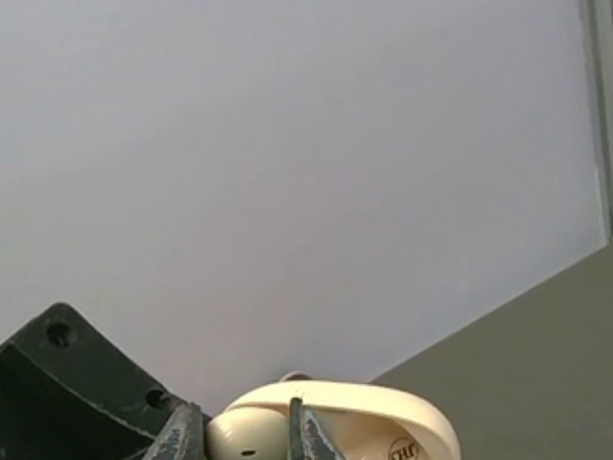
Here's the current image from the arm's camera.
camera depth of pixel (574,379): 61.1 cm
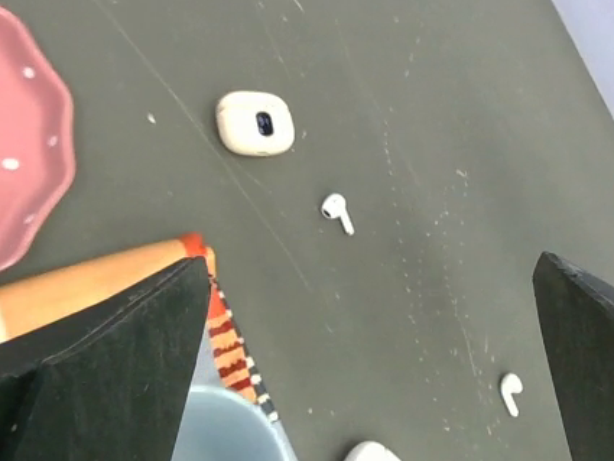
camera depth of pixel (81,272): 29.9 cm
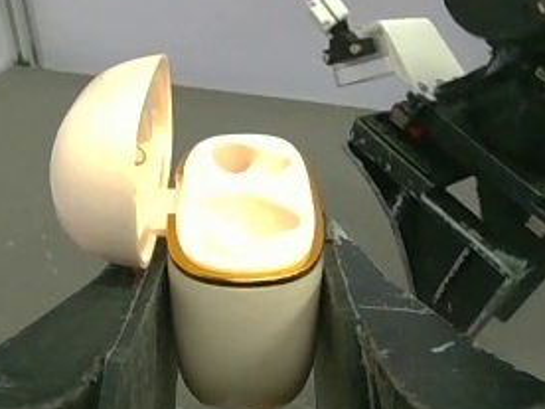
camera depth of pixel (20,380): 7.5 cm
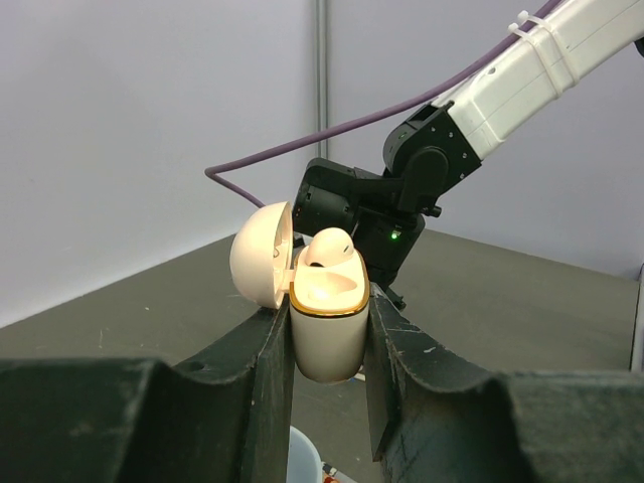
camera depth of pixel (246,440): 6.1 cm
